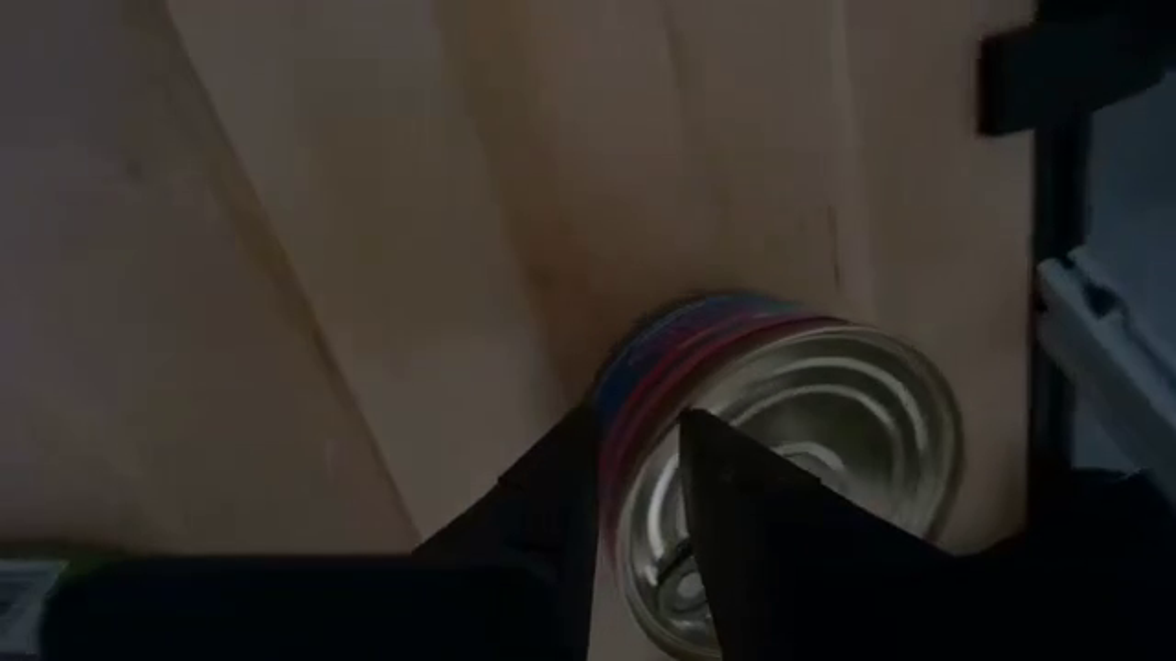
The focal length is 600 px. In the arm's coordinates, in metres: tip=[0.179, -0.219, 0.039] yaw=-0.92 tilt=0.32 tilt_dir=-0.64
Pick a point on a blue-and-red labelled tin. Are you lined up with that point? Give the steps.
Blue-and-red labelled tin: pixel (805, 377)
Going straight down, the gripper lands at: (572, 360)
Offset right in the image ≈ 0.044 m
Offset up in the image ≈ 0.003 m
Image right, in the arm's axes = (cos(yaw), sin(yaw)) = (cos(-0.92), sin(-0.92)) = (0.606, -0.796)
Image up, in the arm's axes = (-sin(yaw), cos(yaw)) = (0.796, 0.606)
Move = offset right × image right + offset up × image up = 0.044 × (0.606, -0.796) + 0.003 × (0.796, 0.606) = (0.029, -0.033) m
Goal = tip + move = (0.179, -0.219) + (0.029, -0.033) = (0.208, -0.252) m
Length of the move = √(0.029² + (-0.033)²) = 0.044 m
Lined up (within 0.02 m)? 0.044 ≥ 0.02, so no
